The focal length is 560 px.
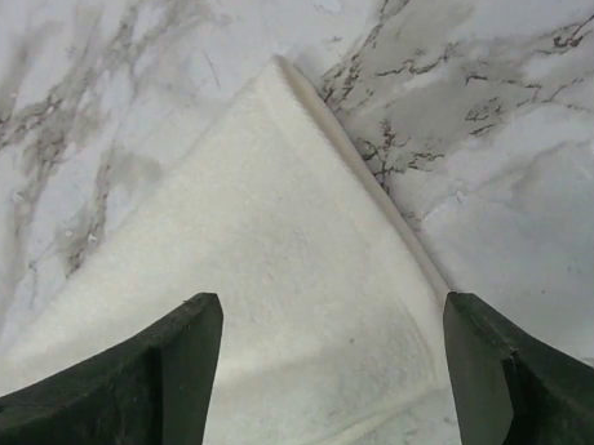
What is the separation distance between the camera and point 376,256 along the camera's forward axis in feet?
0.736

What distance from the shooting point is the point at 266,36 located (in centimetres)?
25.5

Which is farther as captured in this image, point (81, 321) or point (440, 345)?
point (81, 321)

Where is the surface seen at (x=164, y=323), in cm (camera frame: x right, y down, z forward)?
(-2.8, 2.1, 12.2)

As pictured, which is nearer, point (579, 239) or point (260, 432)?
point (579, 239)

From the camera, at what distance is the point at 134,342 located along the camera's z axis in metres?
0.108

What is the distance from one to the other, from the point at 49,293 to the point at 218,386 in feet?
0.456

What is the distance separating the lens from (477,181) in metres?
0.206

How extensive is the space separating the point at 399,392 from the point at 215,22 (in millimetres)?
188

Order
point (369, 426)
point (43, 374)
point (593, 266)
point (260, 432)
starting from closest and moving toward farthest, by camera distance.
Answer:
point (593, 266) → point (369, 426) → point (260, 432) → point (43, 374)

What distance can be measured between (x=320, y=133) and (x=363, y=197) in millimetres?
31

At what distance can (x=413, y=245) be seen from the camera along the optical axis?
220 mm

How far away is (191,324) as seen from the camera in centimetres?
12.3

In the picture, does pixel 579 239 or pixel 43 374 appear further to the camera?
pixel 43 374

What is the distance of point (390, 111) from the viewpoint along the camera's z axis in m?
0.224

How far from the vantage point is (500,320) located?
4.59 inches

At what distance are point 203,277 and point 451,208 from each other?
4.87 inches

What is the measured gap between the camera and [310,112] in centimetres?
22.5

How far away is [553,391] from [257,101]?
0.606 feet

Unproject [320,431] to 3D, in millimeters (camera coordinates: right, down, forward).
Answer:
(11, 94, 249)

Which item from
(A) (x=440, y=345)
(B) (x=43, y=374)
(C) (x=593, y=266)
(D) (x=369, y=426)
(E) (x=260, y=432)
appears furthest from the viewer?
(B) (x=43, y=374)

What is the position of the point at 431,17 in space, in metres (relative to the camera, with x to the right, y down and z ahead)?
(0.052, -0.079, 0.213)

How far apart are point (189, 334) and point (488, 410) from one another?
6.3 cm
